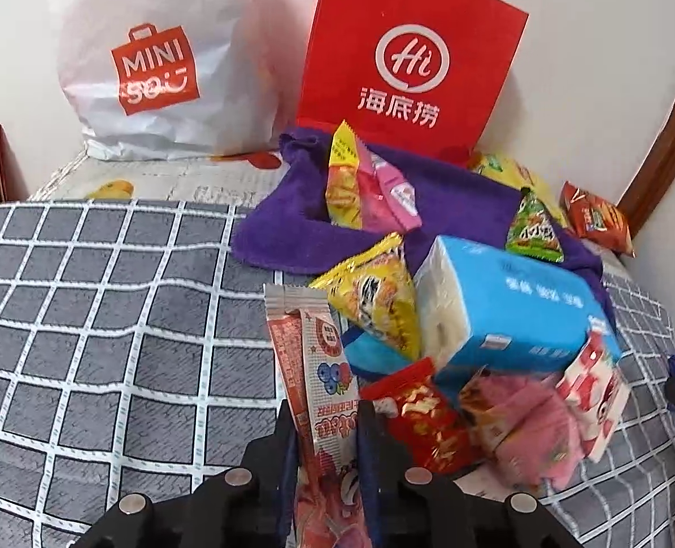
distant one of the long red snack packet located at (x=323, y=427), the surface at (x=527, y=200): The surface at (x=527, y=200)
Distance (the grid-patterned bedspread located at (x=78, y=337), the long red snack packet located at (x=323, y=427)): 17 cm
range the grey checked cover located at (x=49, y=325) to the surface at (x=408, y=491): 23 cm
deeper object, the grid-patterned bedspread located at (x=78, y=337) vs the surface at (x=405, y=153): The surface at (x=405, y=153)
the surface at (x=417, y=202) range from camera: 38 cm
Euclidean the surface at (x=92, y=354)–the surface at (x=578, y=148): 73 cm
nearer item, the grey checked cover located at (x=49, y=325) vs the surface at (x=578, y=148): The grey checked cover located at (x=49, y=325)
